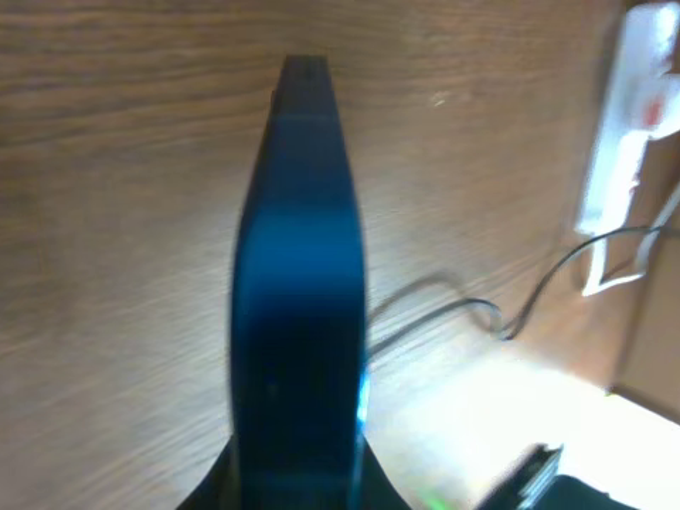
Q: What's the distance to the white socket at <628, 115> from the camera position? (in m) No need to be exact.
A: about 0.43 metres
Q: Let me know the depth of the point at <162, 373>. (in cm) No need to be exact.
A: about 19 centimetres
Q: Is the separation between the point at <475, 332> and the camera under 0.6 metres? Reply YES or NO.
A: YES
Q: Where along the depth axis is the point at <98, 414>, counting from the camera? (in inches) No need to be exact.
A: about 7 inches
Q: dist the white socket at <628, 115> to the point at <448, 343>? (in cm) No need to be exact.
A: about 27 centimetres
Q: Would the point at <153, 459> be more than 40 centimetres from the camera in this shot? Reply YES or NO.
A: NO
